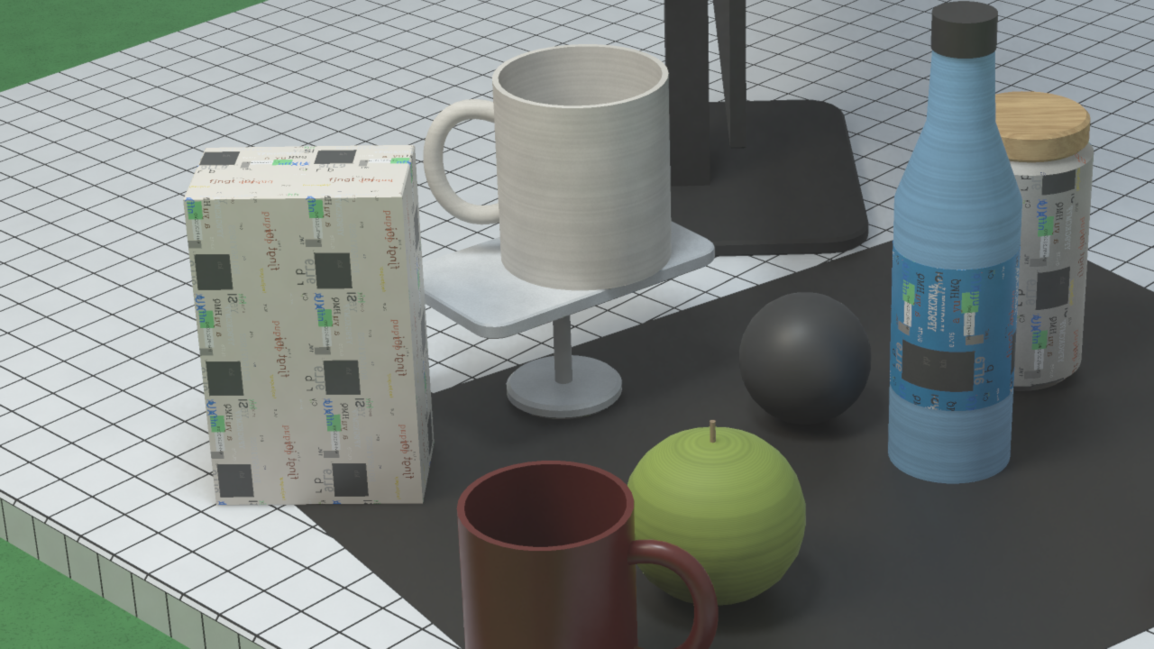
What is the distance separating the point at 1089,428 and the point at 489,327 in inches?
12.14

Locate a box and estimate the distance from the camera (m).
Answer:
[312,324], 1.222 m

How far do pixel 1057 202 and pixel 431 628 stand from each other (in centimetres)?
38.5

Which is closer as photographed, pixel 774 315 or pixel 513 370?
pixel 774 315

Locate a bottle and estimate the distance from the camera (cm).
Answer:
(956, 268), 121.4 cm

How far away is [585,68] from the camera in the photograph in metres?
1.330

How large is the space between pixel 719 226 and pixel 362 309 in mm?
358

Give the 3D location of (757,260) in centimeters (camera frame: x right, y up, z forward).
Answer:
(10.4, 3.7, 150.1)

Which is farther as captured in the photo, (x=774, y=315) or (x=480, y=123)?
(x=480, y=123)

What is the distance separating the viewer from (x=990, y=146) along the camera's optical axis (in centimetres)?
120.3

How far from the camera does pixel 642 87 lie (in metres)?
1.319

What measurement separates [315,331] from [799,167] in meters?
0.464

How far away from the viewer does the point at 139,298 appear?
148.2 centimetres

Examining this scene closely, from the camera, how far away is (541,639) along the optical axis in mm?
1065

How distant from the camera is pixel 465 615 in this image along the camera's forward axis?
1090 millimetres

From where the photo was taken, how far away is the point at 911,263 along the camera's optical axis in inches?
48.21

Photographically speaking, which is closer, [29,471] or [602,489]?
[602,489]

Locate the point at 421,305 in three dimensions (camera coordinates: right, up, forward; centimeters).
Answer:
(-7.6, 0.9, 126.6)

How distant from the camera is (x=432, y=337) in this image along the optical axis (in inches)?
56.13
